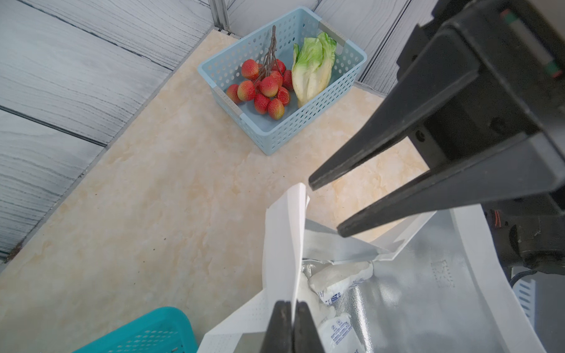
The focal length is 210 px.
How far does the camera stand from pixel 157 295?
328 mm

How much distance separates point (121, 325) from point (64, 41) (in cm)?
42.6

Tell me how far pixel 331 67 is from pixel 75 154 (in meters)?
0.522

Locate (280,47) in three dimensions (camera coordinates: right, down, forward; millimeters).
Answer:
(-4, -290, 523)

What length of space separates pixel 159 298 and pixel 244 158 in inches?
10.50

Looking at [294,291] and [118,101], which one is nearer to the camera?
[294,291]

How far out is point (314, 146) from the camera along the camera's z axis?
44.9 centimetres

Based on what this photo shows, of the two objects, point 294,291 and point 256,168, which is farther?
point 256,168

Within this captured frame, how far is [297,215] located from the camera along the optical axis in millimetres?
108

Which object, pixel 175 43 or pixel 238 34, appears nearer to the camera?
pixel 175 43

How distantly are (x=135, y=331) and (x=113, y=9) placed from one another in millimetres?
490

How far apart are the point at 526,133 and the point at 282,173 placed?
35.8 centimetres

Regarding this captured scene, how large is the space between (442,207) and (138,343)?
0.344 metres

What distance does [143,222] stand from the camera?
1.223 ft

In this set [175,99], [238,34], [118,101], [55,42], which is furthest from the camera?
[238,34]

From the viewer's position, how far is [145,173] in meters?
0.409

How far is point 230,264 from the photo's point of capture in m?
0.352

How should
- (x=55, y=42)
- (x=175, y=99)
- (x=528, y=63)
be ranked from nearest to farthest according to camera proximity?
(x=528, y=63) → (x=55, y=42) → (x=175, y=99)

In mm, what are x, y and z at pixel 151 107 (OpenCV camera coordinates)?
(-291, -142, 474)

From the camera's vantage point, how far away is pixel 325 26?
0.474 m

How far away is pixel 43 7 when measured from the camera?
31.9cm

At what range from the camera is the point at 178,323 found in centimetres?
23.0

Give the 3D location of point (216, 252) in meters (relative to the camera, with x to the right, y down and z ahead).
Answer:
(-0.115, 0.124, 0.358)
